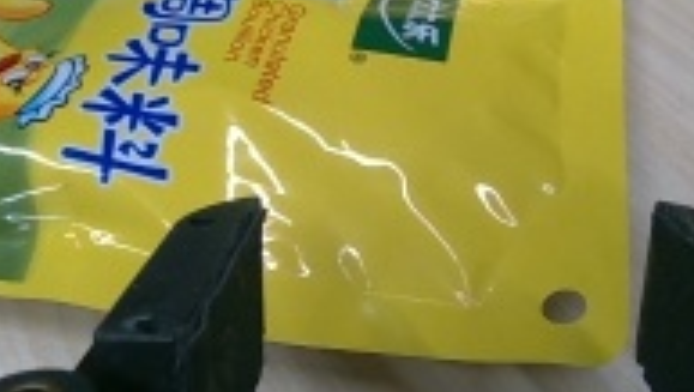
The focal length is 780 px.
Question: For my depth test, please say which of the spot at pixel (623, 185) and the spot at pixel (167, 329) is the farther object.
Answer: My answer is the spot at pixel (623, 185).

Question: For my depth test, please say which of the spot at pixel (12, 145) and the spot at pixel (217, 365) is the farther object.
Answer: My answer is the spot at pixel (12, 145).

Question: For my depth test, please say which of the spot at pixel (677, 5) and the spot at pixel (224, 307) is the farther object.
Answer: My answer is the spot at pixel (677, 5).

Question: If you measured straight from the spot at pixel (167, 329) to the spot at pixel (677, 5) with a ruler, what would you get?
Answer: Roughly 15.2 centimetres in a straight line.

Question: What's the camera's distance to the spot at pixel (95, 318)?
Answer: The depth is 15.4 centimetres.

